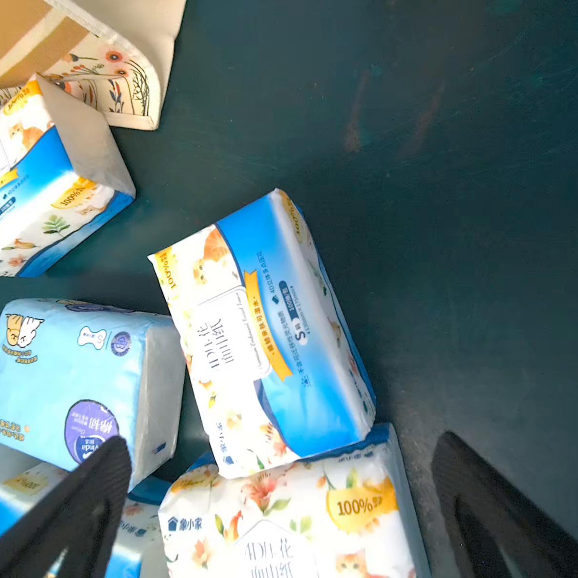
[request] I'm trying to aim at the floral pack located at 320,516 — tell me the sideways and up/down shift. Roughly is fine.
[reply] 0.02 m to the right; 0.08 m down
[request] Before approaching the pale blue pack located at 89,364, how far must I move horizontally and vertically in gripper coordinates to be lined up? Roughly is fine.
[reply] 0.13 m to the left; 0.06 m down
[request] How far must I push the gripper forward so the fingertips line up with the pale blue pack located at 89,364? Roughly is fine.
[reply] 0.11 m
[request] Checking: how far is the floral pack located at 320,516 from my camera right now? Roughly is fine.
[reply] 0.15 m
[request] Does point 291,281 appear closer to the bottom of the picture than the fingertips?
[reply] no
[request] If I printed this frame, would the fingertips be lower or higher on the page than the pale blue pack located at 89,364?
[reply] lower
